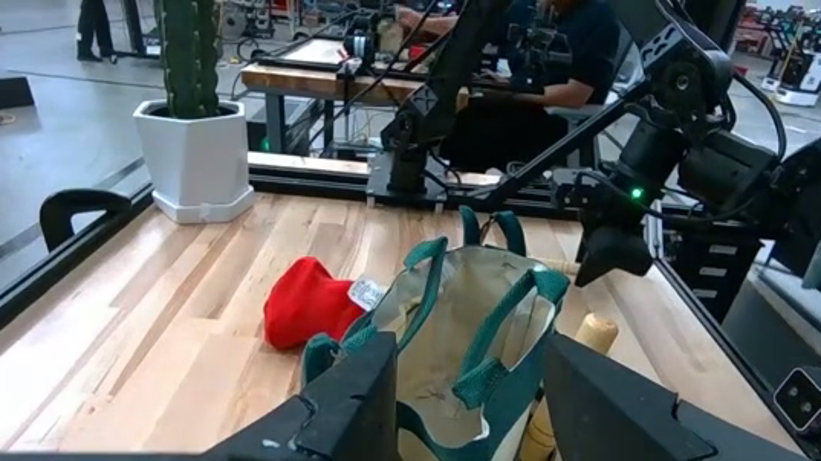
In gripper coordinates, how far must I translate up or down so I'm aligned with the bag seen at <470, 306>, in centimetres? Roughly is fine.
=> Down: 7 cm
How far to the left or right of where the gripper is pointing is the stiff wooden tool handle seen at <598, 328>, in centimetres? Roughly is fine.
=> Right: 7 cm
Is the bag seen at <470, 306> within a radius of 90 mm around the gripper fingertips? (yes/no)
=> No
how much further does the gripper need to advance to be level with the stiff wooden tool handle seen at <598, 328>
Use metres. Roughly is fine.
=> ~0.11 m
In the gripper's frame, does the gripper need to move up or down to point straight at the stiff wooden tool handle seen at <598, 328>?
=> Down
